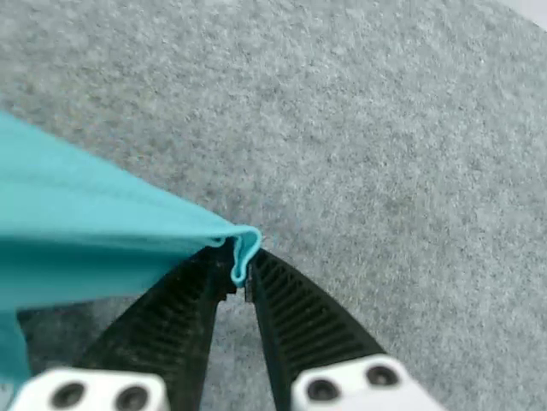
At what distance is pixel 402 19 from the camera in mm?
238

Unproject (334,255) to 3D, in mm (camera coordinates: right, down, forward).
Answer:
(32, 27, 190)

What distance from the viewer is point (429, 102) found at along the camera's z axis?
0.23 meters

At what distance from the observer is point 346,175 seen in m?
0.20

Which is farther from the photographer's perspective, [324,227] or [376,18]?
[376,18]

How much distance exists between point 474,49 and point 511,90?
0.04m

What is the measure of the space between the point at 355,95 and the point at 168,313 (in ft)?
0.54

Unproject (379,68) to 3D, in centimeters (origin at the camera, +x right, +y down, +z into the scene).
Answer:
(6.4, -7.6, 22.5)

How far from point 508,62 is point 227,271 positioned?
244 millimetres

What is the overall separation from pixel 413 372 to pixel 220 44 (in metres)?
0.19

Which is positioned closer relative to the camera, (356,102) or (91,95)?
(91,95)

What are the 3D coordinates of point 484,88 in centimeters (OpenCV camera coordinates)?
(13.7, -7.1, 24.8)

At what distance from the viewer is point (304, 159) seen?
0.20 metres

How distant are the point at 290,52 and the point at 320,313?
153 millimetres

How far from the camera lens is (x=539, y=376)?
0.698 ft

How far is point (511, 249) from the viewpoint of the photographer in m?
0.23

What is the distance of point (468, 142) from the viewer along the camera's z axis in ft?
0.77

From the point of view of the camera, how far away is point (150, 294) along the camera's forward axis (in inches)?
4.24

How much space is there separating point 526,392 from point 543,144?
15.3 centimetres

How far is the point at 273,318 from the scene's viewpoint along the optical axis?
10.1 cm
